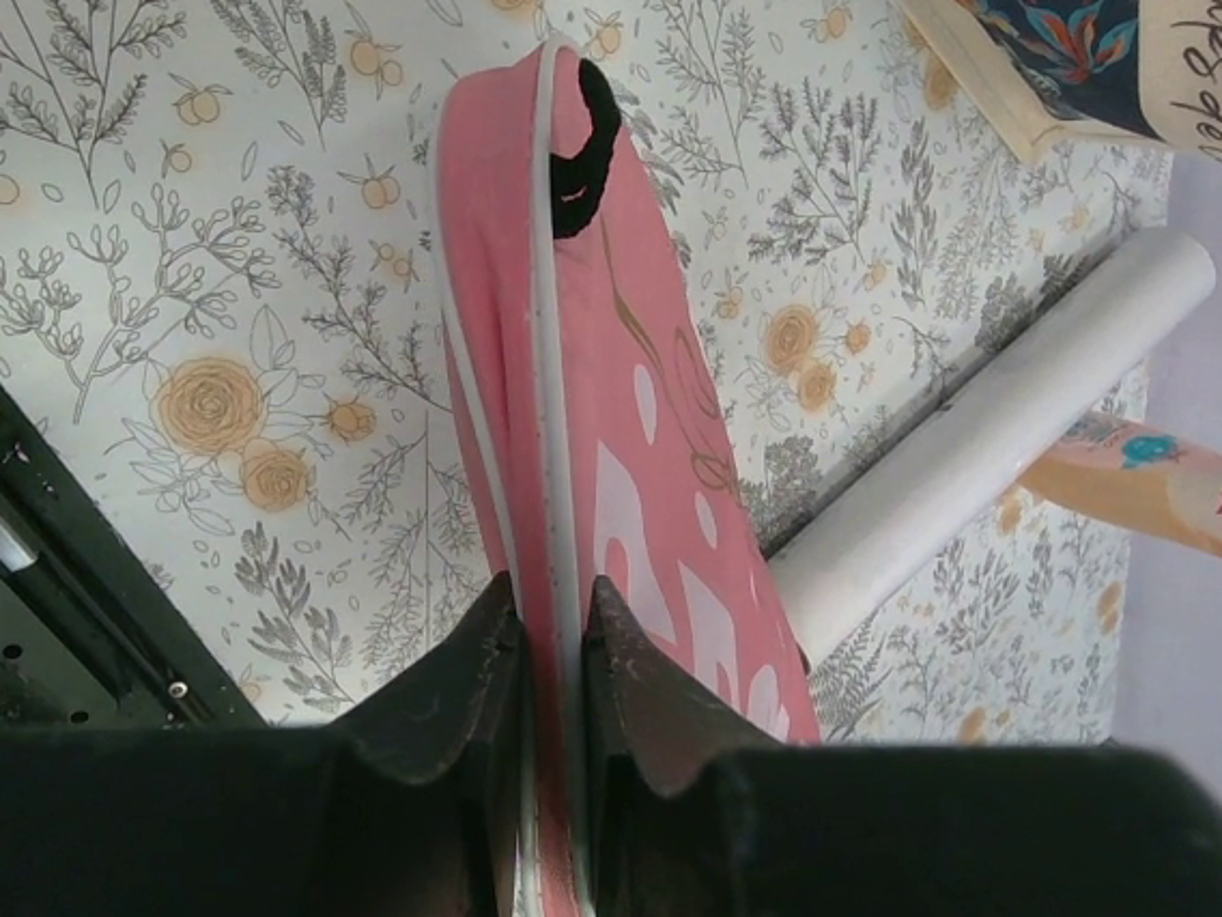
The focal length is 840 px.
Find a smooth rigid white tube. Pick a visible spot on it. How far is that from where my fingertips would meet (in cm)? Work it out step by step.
Where the fingertips would meet: pixel (553, 588), depth ~ 14.9 cm
Smooth rigid white tube: pixel (893, 519), depth ~ 49.6 cm
Ahead = object depth - fingertip depth = 49.6 - 14.9 = 34.7 cm
Right of the fingertips ~ 19.7 cm
Down from the fingertips ~ 0.5 cm
Straight-line distance = sqrt(ahead**2 + right**2 + down**2) = sqrt(34.7**2 + 19.7**2 + 0.5**2) = 39.9 cm
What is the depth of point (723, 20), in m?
0.373
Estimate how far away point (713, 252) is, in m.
0.418
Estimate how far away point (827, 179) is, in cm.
43.8
